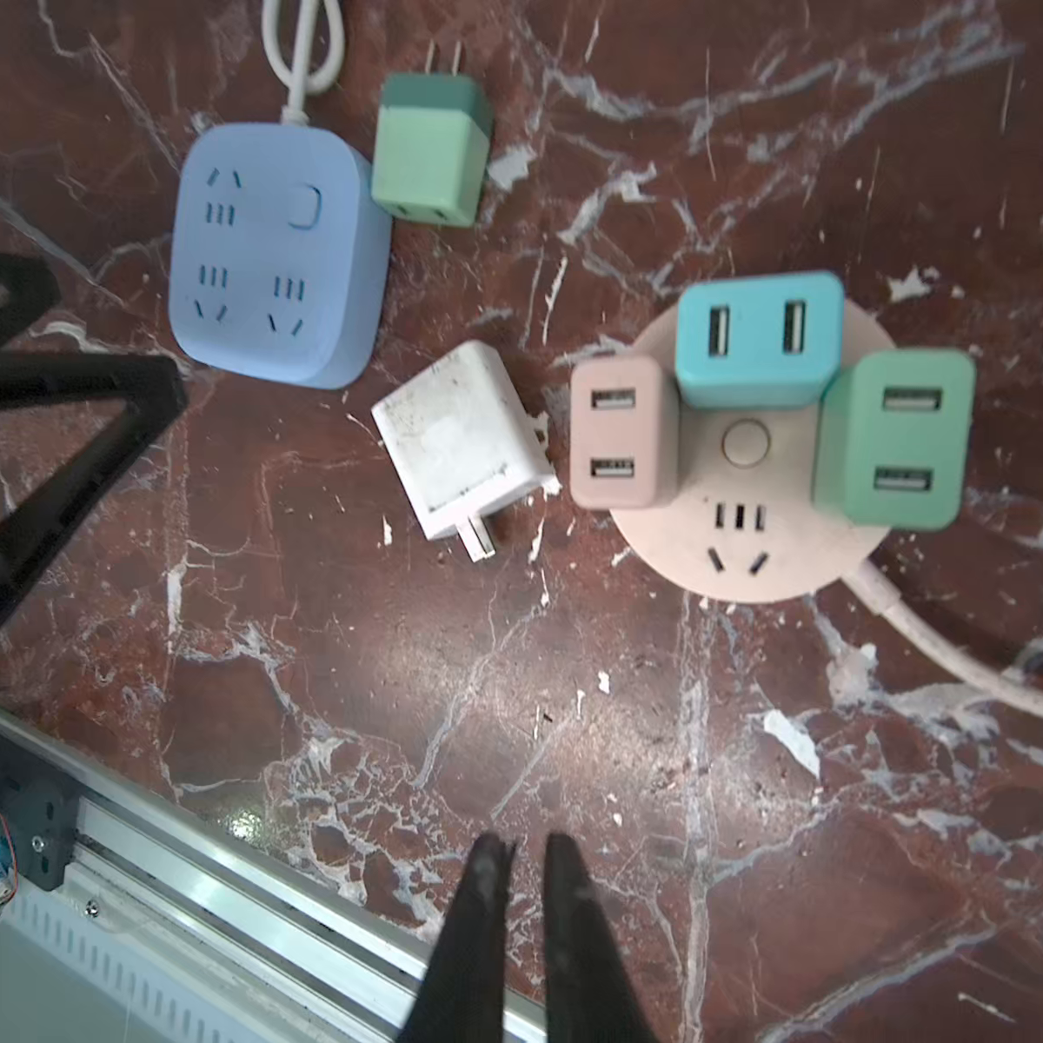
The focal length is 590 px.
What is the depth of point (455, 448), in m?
0.229
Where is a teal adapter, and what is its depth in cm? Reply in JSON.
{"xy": [900, 400], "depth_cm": 14.3}
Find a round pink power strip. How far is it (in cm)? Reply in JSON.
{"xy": [738, 541], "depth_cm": 20.1}
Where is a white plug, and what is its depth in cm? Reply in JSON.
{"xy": [454, 425], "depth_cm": 22.9}
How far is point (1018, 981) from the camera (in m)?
0.206
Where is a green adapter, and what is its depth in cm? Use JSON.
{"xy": [436, 110], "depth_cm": 22.7}
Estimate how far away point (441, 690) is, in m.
0.275
